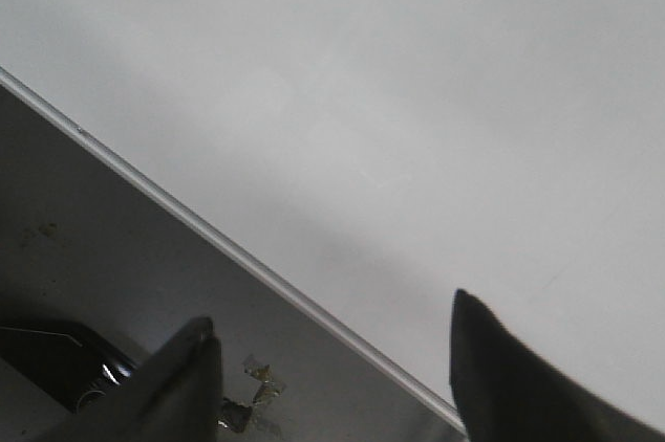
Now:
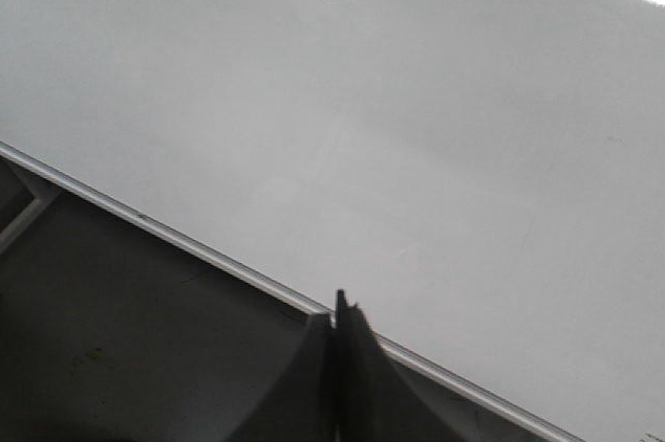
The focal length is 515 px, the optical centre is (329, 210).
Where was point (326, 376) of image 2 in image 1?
on the gripper
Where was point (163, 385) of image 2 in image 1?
[119, 274]
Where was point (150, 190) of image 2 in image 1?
[94, 104]
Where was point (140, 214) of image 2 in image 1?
[80, 129]
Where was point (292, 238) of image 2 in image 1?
[265, 204]
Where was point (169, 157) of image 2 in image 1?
[119, 70]
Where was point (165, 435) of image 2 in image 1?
[116, 323]
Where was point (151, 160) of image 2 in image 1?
[96, 68]
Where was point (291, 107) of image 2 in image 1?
[287, 43]
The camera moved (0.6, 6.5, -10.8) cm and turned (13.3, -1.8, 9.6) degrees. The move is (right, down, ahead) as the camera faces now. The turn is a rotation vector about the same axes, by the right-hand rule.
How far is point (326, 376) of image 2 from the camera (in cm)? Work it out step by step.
Same point in image 1: it moves with the camera, so can't triangulate
Depth ≈ 8.6 cm
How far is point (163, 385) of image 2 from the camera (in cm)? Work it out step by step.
Same point in image 1: (119, 274)
Lens distortion: small
Without the rotation = (119, 274) rotated by (-13.3, 1.8, -9.6) degrees = (149, 435)
Parallax in y = 435 − 385 = 50 px
Pixels from centre = 435 − 210 = 225 px
Depth = (focal length × move down − pixels from centre × move ahead) ÷ parallax = (515 × 6.5 − 225 × (-10.8)) ÷ 50 = (3347.5 − (-2430)) ÷ 50 = 5777.5 ÷ 50 = 115.5 cm
